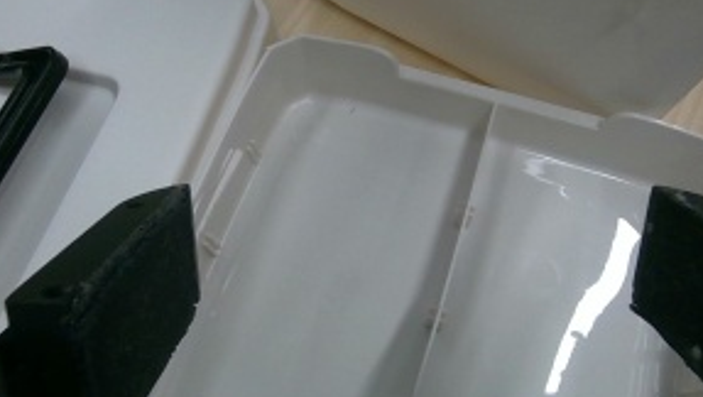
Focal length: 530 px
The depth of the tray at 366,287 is 0.19 metres.
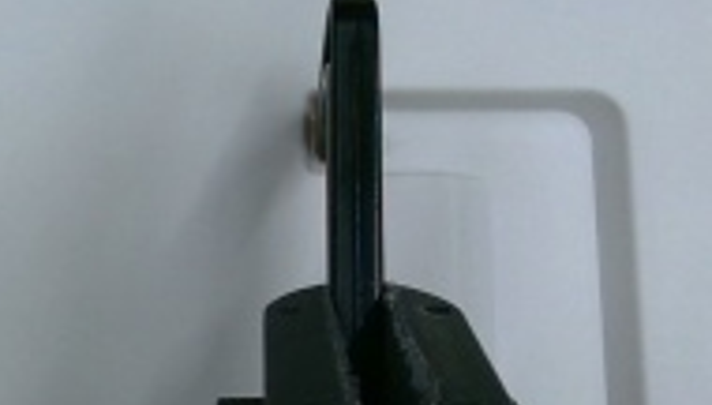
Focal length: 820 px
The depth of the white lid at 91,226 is 0.17 metres.
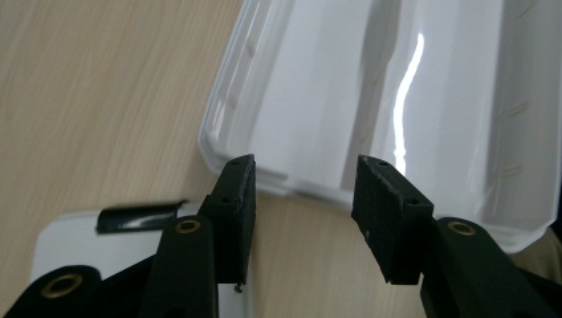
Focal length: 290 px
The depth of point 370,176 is 0.09 metres.
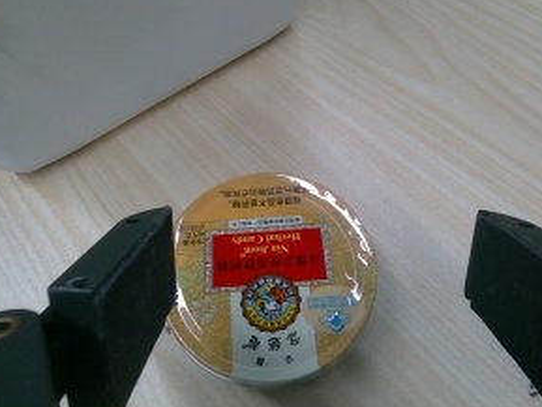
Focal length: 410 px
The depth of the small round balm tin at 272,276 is 0.13 metres.
